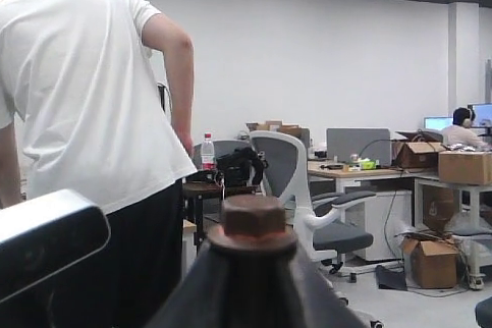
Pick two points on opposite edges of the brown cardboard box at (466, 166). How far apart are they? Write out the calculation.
Real size ≈ 21.7 cm
Edge pixels: (466, 183), (467, 153)
Size in the image = √((467 − 466)² + (183 − 153)²) = 30 px
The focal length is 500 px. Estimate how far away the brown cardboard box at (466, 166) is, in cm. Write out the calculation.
Distance from the camera = focal length × real size ÷ size in the image = 500 × 21.7 ÷ 30 = 361.7 cm
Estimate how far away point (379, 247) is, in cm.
378.2
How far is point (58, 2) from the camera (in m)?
1.315
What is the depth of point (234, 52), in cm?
458.0
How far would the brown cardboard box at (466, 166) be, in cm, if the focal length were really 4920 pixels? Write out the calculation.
Distance from the camera = focal length × real size ÷ size in the image = 4920 × 21.7 ÷ 30 = 3558.8 cm
